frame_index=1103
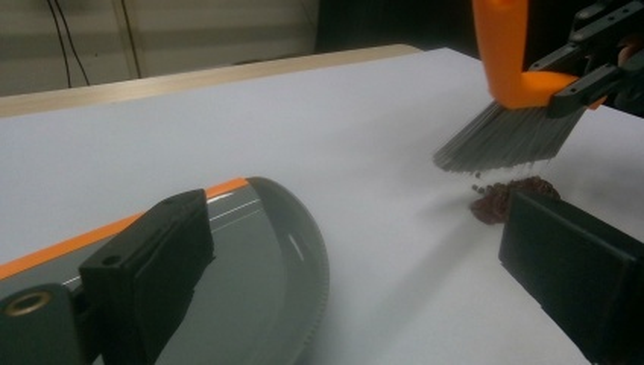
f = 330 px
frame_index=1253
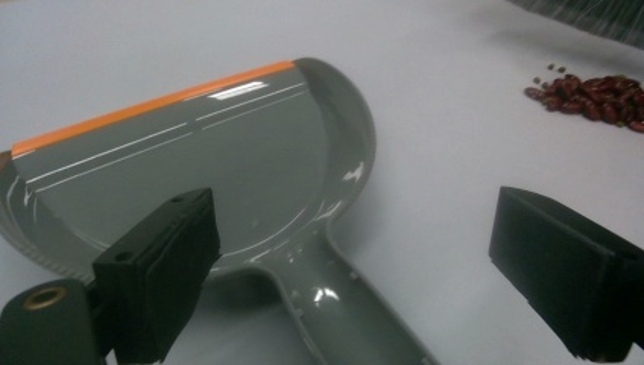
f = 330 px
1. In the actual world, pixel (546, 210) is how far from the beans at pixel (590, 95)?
Estimated: 8.9 inches.
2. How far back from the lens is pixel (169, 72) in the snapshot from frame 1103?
I'd estimate 54.8 inches.
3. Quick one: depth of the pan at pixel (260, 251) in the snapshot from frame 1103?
It's 8.1 inches away.
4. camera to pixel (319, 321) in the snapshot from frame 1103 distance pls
Approximately 6.6 inches.
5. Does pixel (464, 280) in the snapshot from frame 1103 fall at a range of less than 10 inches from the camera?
Yes.
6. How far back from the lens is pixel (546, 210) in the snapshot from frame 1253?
The camera is 3.0 inches from pixel (546, 210) in the snapshot from frame 1253.
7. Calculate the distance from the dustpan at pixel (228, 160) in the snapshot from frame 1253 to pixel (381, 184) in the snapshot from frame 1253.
Close to 3.4 inches.
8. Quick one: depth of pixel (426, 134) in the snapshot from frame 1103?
Somewhere near 14.0 inches.
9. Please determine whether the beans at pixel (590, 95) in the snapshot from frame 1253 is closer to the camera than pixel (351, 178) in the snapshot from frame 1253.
No.
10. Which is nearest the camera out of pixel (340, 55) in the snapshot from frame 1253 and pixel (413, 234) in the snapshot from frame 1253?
That's pixel (413, 234) in the snapshot from frame 1253.
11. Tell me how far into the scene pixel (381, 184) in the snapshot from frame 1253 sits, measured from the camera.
It's roughly 7.3 inches from the lens.
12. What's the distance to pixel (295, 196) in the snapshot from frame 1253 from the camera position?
Pixel (295, 196) in the snapshot from frame 1253 sits about 6.9 inches away.
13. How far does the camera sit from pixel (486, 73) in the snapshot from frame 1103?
It's 7.6 inches away.
